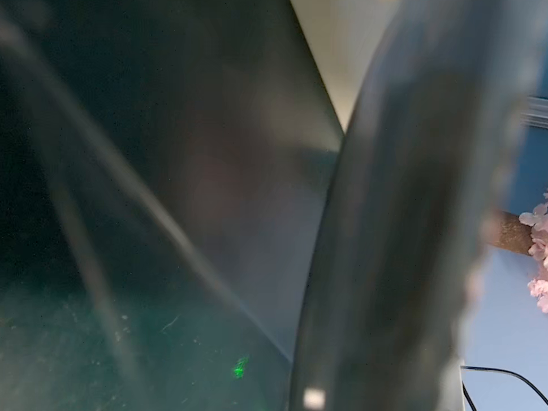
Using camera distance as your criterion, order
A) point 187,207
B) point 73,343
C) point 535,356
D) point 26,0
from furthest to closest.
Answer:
point 535,356 → point 187,207 → point 73,343 → point 26,0

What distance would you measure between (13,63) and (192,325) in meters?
0.127

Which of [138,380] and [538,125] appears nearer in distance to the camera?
[138,380]

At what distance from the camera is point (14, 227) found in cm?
10.3

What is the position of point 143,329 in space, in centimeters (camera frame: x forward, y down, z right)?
(15.5, 4.7, -5.2)

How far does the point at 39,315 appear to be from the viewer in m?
0.115

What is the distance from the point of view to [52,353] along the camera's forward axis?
0.398 ft

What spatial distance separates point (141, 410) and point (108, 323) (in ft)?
0.177

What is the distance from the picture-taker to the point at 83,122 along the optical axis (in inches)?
4.40

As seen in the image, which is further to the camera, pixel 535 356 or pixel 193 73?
pixel 535 356

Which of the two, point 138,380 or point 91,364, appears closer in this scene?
point 91,364

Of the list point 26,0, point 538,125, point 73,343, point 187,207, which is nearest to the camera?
point 26,0

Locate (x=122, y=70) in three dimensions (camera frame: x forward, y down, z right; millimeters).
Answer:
(118, -36, -44)

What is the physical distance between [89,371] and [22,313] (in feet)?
0.125

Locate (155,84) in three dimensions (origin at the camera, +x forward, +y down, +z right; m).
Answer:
(0.130, -0.036, -0.038)

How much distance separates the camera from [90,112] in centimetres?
11.3

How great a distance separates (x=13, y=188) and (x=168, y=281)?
7.3 centimetres

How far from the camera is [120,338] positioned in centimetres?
14.5

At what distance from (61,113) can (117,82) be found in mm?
19

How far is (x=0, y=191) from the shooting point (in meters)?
0.098

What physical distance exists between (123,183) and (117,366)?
6.8 centimetres

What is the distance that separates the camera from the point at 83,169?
115 mm

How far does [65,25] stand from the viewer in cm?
10.2
